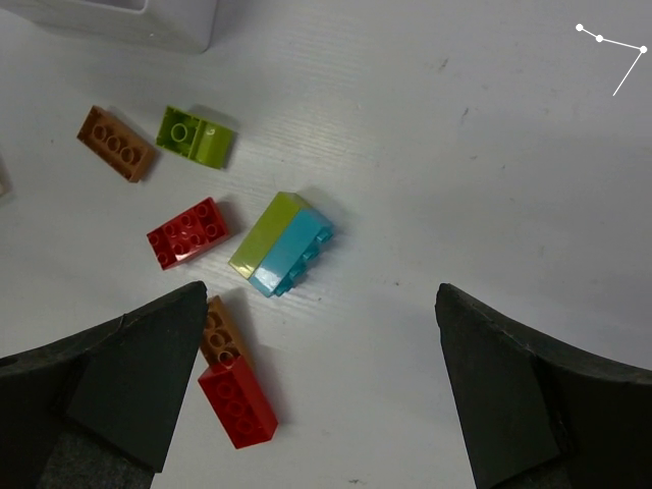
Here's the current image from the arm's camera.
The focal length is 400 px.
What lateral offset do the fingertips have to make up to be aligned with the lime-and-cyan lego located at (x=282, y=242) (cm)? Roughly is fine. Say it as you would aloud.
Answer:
Three centimetres left
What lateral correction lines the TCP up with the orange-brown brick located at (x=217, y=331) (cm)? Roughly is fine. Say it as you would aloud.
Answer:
Eight centimetres left
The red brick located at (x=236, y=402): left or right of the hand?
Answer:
Left
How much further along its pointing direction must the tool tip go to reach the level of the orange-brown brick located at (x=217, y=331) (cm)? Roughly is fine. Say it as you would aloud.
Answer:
Six centimetres
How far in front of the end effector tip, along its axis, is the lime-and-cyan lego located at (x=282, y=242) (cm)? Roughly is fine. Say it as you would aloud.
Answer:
Nine centimetres
